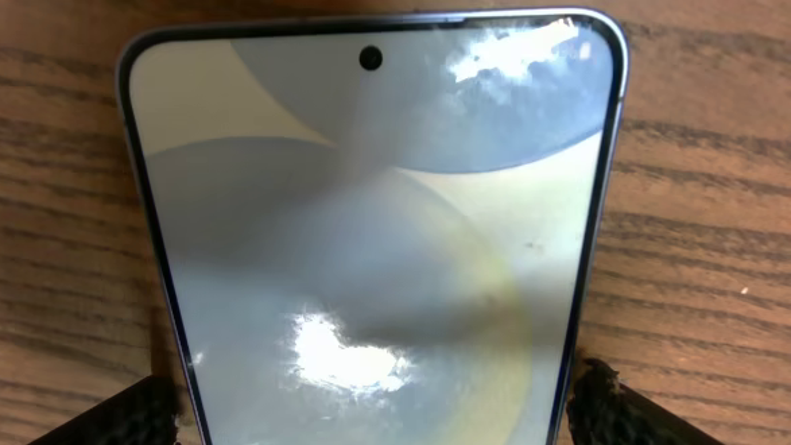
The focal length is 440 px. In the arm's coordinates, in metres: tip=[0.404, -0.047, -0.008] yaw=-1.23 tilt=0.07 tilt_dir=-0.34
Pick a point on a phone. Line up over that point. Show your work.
Phone: at (373, 418)
Going straight down, the gripper lands at: (356, 398)
Offset right in the image ≈ 0.003 m
Offset up in the image ≈ -0.003 m
Image right, in the arm's axes = (cos(yaw), sin(yaw)) = (cos(-1.23), sin(-1.23)) = (0.334, -0.942)
Image up, in the arm's axes = (-sin(yaw), cos(yaw)) = (0.942, 0.334)
Move = offset right × image right + offset up × image up = 0.003 × (0.334, -0.942) + (-0.003) × (0.942, 0.334) = (-0.002, -0.004) m
Target = tip + move = (0.404, -0.047) + (-0.002, -0.004) = (0.402, -0.051) m
Length of the move = √((-0.002)² + (-0.004)²) = 0.004 m
Lined up already (within 0.02 m)? 0.004 < 0.02, so yes
